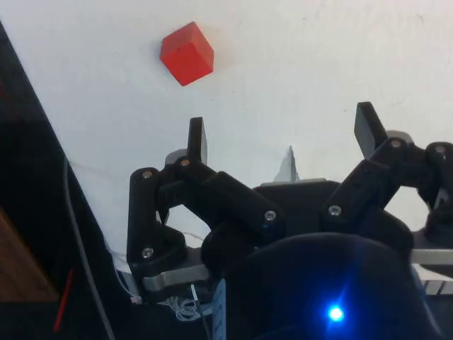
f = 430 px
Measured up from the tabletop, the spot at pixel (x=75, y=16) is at 0.0 inches.
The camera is 20.9 inches above the tabletop.
